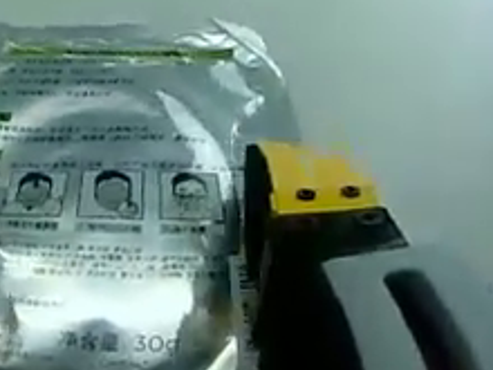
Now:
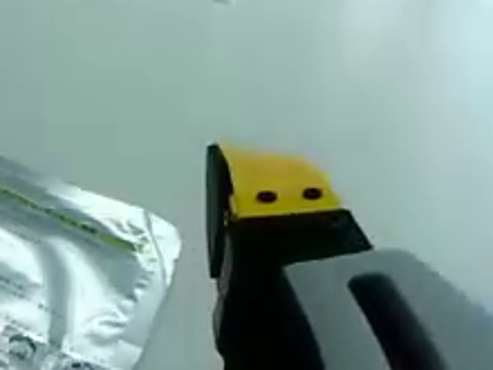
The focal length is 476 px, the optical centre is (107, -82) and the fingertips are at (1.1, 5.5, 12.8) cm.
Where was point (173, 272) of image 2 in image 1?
[274, 62]
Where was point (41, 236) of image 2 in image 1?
[124, 76]
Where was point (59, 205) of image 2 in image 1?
[131, 44]
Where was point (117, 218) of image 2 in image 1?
[196, 32]
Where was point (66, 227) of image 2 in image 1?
[147, 60]
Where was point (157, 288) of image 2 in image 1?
[267, 76]
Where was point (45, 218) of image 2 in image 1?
[122, 60]
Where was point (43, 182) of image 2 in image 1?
[107, 32]
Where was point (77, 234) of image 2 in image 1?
[161, 61]
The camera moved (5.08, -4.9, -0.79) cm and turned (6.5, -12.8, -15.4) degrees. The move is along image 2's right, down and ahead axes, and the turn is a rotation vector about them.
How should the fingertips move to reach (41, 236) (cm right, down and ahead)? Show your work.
Match in image 1: (124, 76)
Lens distortion: too large to triangulate
Depth ≈ 16.2 cm
Right of the camera ≈ -2.7 cm
Down from the camera ≈ 13.1 cm
Offset = (right, down, depth) − fingertips = (-2.7, 13.1, 16.2) − (1.1, 5.5, 12.8) = (-3.8, 7.6, 3.4) cm
Between the fingers? no
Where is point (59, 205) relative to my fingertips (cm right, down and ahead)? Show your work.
Match in image 1: (131, 44)
Lens distortion: large, but it has little effect on this depth
Without the rotation = (131, 44) rotated by (-6.5, 12.8, 15.4) degrees = (197, 125)
Parallax in x = 197 − 59 = 138 px
Pixels from centre = 197 − 107 = 90 px
Depth = (focal length × move right − pixels from centre × move ahead) / parallax = (476 × 5.08 − 90 × (-0.79)) / 138 = (2418.08 − (-71.1)) / 138 = 2489.18 / 138 = 18.0 cm
Right of the camera ≈ -2.1 cm
Down from the camera ≈ 12.5 cm
Offset = (right, down, depth) − fingertips = (-2.1, 12.5, 18.0) − (1.1, 5.5, 12.8) = (-3.2, 7.0, 5.2) cm
Between the fingers? no
